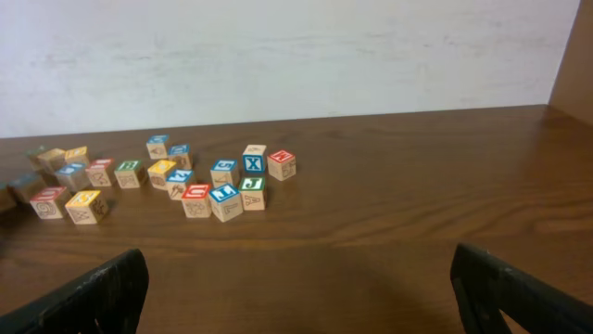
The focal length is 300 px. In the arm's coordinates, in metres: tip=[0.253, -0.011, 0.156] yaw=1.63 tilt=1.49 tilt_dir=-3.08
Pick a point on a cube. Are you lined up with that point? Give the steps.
Cube: pixel (195, 198)
Going straight down, the gripper lands: below the picture
Gap right in the picture ~ -0.128 m
Gap up in the picture ~ 0.228 m
Picture right, in the arm's axes = (cos(yaw), sin(yaw)) = (cos(1.63), sin(1.63)) = (-0.059, 0.998)
Picture up, in the arm's axes = (-sin(yaw), cos(yaw)) = (-0.998, -0.059)
Move = gap right * picture right + gap up * picture up = -0.128 * (-0.059, 0.998) + 0.228 * (-0.998, -0.059) = (-0.220, -0.141) m
Target = tip + move = (0.253, -0.011) + (-0.220, -0.141) = (0.033, -0.152) m
Length of the move = sqrt((-0.220)**2 + (-0.141)**2) = 0.261 m
Lined up (within 0.02 m)? 0.261 >= 0.02, so no
